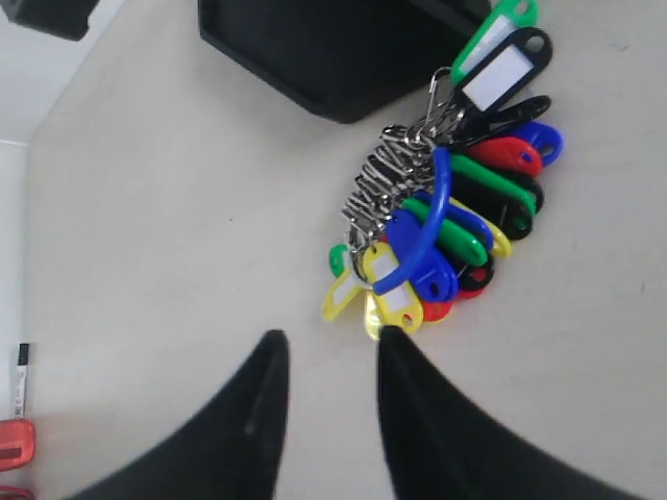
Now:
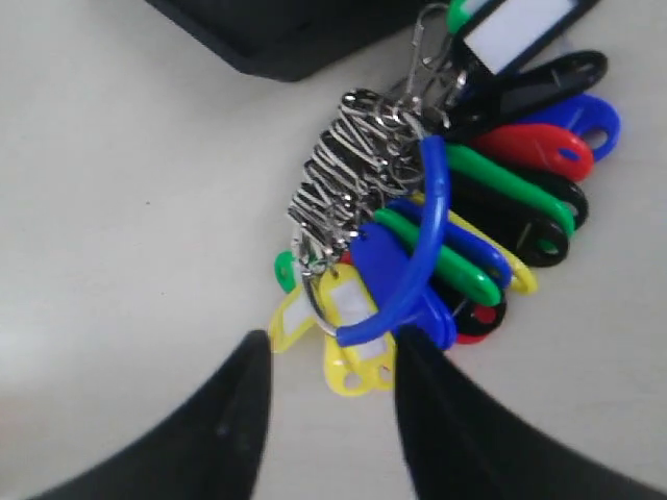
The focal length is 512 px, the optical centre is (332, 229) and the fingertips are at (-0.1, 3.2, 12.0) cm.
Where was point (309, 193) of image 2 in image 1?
[357, 198]
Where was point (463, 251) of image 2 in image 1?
[461, 223]
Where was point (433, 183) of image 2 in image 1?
[440, 176]
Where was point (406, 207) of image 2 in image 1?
[424, 196]
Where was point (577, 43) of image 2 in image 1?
[535, 92]
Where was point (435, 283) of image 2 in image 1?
[443, 252]
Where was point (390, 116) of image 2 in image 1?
[415, 140]
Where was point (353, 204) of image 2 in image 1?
[389, 201]
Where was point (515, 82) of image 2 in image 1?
[495, 117]
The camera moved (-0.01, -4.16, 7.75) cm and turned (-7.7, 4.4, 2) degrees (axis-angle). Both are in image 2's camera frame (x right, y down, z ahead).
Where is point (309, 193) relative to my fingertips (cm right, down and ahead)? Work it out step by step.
Match in image 1: (357, 198)
Lens distortion: small
With the camera's turn undone = (357, 198) rotated by (7.7, -4.4, -2) degrees = (315, 128)
Parallax in y = 128 − 193 = -65 px
Pixels from centre = 128 − 229 = -101 px
Depth = (focal length × move down − pixels from centre × move ahead) / parallax = (512 × (-4.16) − (-101) × 7.75) / (-65) = (-2129.92 − (-782.75)) / (-65) = -1347.17 / (-65) = 20.7 cm
Right of the camera = (x − centre x) × depth / focal length = (309 − 332) × 20.7 / 512 = -0.9 cm
Down from the camera = (y − centre y) × depth / focal length = (193 − 229) × 20.7 / 512 = -1.5 cm
From the fingertips = (right, down, depth) − fingertips = (-0.9, -1.5, 20.7) − (-0.1, 3.2, 12.0) = (-0.8, -4.7, 8.7) cm
If I closed now, would that point be between the fingertips? no
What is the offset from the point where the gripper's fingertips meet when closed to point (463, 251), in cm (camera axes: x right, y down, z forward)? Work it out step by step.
Match in image 1: (461, 223)
Lens distortion: small
With the camera's turn undone = (461, 223) rotated by (7.7, -4.4, -2) degrees = (420, 150)
Parallax in y = 150 − 251 = -101 px
Pixels from centre = 150 − 229 = -79 px
Depth = (focal length × move down − pixels from centre × move ahead) / parallax = (512 × (-4.16) − (-79) × 7.75) / (-101) = (-2129.92 − (-612.25)) / (-101) = -1517.67 / (-101) = 15.0 cm
Right of the camera = (x − centre x) × depth / focal length = (463 − 332) × 15.0 / 512 = 3.8 cm
Down from the camera = (y − centre y) × depth / focal length = (251 − 229) × 15.0 / 512 = 0.6 cm
From the fingertips = (right, down, depth) − fingertips = (3.8, 0.6, 15.0) − (-0.1, 3.2, 12.0) = (3.9, -2.6, 3.0) cm
If I closed now, would that point be between the fingertips? no
